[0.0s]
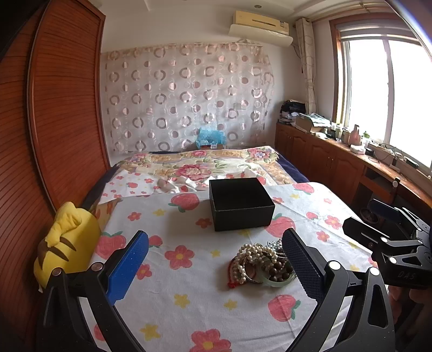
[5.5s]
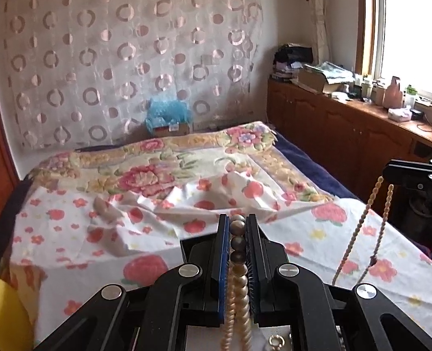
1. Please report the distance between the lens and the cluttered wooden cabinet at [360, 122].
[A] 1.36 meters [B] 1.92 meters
A
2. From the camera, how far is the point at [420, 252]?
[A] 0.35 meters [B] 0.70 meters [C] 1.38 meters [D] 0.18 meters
A
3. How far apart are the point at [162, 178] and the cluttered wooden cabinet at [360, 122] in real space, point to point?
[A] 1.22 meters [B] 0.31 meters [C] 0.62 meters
A
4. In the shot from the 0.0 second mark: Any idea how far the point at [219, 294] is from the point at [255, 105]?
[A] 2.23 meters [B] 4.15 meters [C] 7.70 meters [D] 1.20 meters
A
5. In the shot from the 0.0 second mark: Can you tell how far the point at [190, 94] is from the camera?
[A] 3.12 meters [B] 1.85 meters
B
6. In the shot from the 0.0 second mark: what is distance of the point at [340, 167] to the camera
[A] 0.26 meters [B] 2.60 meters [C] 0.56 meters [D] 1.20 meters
D
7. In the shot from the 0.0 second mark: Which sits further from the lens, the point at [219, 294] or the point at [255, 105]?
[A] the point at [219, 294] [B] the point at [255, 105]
B
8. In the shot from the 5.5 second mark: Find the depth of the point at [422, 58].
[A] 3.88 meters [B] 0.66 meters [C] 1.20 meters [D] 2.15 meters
C
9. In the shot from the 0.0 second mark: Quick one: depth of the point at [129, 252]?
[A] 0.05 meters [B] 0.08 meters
B
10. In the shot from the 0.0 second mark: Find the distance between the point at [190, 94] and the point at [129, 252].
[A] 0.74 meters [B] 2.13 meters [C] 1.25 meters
B
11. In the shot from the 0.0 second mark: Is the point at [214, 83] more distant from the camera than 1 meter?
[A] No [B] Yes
B
